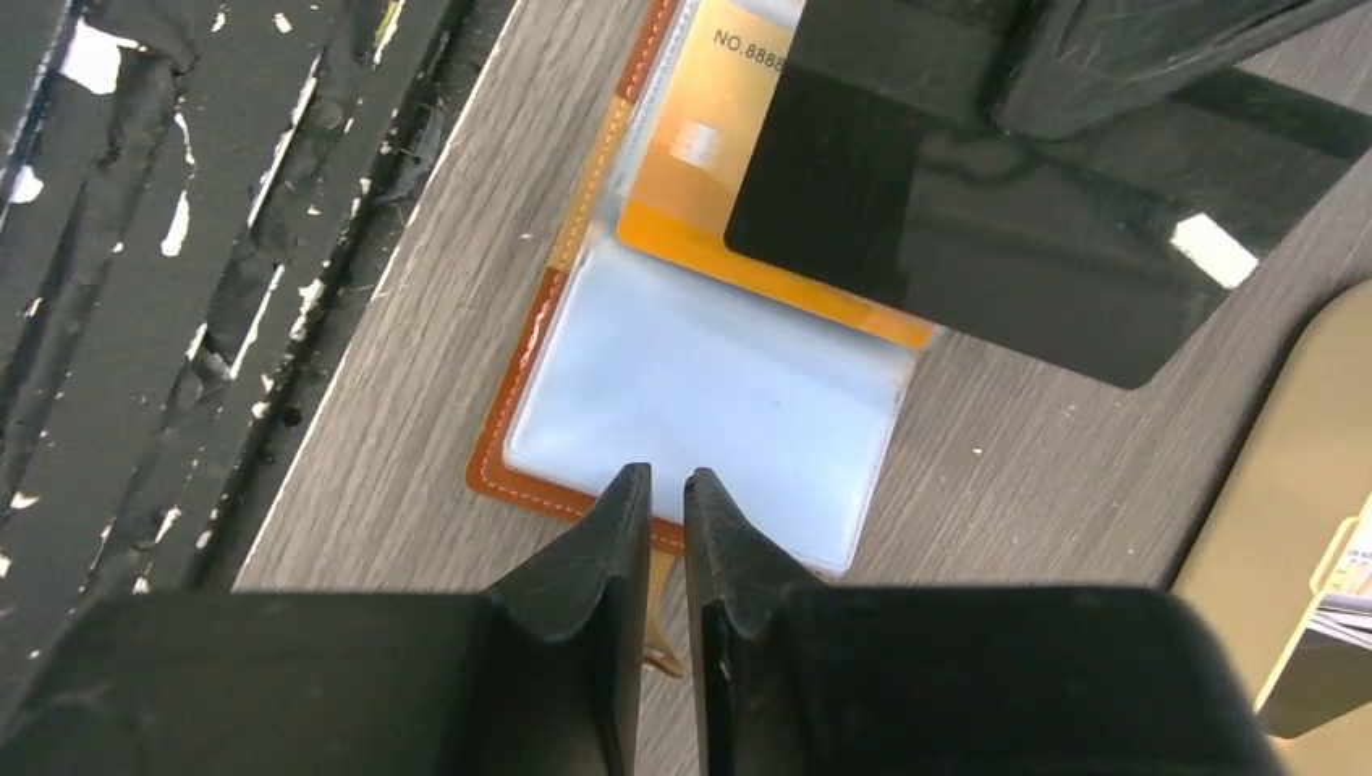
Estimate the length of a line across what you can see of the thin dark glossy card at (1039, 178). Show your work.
Physical size ≈ 8.5 cm
Endpoints: (776, 86), (1264, 258)
Apparent size = √((1264 − 776)² + (258 − 86)²) = 517 px
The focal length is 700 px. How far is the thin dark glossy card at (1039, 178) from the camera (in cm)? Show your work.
Distance from the camera = focal length × physical size / apparent size = 700 × 8.5 / 517 = 11.5 cm
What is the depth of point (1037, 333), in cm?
12.8
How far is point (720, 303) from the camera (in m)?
0.17
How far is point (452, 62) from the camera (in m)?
0.16
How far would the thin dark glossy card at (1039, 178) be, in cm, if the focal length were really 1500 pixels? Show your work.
Distance from the camera = focal length × physical size / apparent size = 1500 × 8.5 / 517 = 24.7 cm
